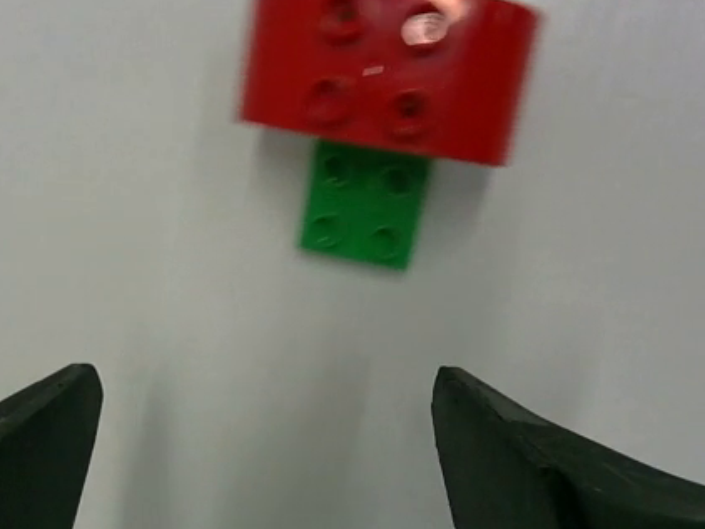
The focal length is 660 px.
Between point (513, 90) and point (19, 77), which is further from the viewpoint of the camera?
point (19, 77)

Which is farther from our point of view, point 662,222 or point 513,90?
point 662,222

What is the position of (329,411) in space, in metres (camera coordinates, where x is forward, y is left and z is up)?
(0.199, 0.007, -0.045)

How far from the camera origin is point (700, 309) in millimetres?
184

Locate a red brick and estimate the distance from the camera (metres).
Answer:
(388, 64), 0.131 metres

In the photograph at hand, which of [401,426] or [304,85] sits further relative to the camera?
[401,426]

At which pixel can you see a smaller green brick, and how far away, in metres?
(366, 204), 0.176 metres

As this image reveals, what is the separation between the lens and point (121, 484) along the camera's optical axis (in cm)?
21.2

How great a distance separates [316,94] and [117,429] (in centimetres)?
13.6

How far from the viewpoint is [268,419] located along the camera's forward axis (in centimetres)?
20.2

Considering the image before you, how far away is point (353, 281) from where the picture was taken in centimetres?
19.2

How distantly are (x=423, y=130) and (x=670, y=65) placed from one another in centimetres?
8.1

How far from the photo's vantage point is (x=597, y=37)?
17.5 cm

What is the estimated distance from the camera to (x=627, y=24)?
0.173m

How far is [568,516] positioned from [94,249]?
16.3 centimetres

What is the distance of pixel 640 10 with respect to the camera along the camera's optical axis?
173 millimetres

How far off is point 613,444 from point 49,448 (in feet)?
0.508

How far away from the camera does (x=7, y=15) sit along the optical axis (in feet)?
0.613

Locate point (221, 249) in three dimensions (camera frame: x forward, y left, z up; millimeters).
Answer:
(194, 39, 4)
